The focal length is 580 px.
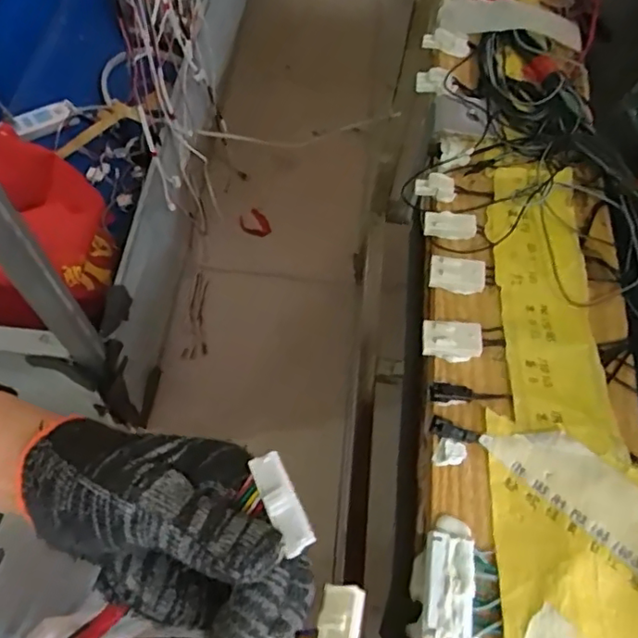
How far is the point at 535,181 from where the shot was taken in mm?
332

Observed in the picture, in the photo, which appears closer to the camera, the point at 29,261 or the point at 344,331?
the point at 29,261

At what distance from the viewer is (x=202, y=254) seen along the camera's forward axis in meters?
1.225

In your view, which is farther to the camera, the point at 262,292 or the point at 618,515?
the point at 262,292

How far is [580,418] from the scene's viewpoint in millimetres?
265

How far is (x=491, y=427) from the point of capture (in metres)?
0.262

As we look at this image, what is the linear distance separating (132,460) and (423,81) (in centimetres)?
28.7

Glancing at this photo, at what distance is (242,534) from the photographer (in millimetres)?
207

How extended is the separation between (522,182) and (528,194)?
0.46 inches

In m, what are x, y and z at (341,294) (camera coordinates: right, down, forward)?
(0.046, -0.050, 1.197)

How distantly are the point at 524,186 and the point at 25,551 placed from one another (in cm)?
48.0

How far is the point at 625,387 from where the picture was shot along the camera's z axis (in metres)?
0.277

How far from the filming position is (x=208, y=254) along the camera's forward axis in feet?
4.065

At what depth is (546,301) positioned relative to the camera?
296mm

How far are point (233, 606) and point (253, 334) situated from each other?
41.77 inches

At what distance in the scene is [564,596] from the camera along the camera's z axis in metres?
0.229

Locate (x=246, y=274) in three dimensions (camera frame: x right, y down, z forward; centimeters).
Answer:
(-15.4, -9.5, 123.5)

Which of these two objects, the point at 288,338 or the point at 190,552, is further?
the point at 288,338

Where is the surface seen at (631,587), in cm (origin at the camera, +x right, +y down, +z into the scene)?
(12.4, 10.7, 23.3)

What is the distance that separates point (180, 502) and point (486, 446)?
13.3 centimetres

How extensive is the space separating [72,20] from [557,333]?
1562 millimetres

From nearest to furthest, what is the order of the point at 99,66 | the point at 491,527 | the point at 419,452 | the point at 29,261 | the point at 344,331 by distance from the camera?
1. the point at 491,527
2. the point at 419,452
3. the point at 29,261
4. the point at 344,331
5. the point at 99,66

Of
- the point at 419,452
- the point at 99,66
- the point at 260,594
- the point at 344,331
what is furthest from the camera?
the point at 99,66
